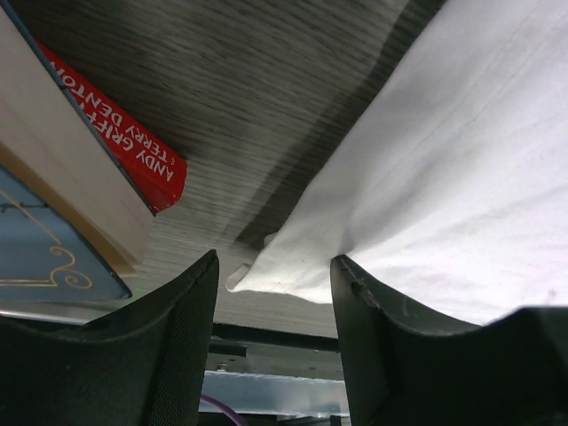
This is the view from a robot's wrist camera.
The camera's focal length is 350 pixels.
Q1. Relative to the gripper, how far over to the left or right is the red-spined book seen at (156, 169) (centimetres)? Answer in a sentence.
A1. The left/right gap between the gripper fingers and the red-spined book seen at (156, 169) measures 3.3 centimetres to the left.

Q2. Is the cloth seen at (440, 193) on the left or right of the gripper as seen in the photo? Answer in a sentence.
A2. To grasp the cloth seen at (440, 193), the jaws have to slide right.

